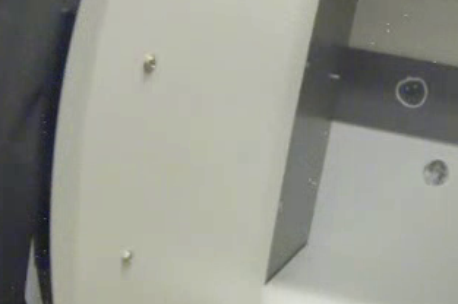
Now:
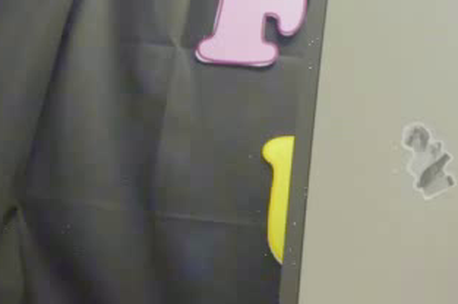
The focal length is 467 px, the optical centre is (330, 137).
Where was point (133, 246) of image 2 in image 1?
hidden
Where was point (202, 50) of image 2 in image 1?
out of view
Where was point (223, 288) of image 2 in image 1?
hidden
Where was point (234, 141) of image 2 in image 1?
hidden
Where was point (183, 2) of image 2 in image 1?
out of view
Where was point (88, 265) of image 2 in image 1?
hidden
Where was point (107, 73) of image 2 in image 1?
out of view
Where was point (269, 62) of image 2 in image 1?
out of view
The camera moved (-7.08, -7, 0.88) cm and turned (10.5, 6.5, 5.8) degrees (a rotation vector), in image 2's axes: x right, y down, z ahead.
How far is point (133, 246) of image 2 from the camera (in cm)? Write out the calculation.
Match in image 1: hidden, so can't triangulate
Estimated depth ≈ 93.6 cm
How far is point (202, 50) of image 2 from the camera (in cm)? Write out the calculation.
Match in image 1: out of view, so can't triangulate
Estimated depth ≈ 106.8 cm
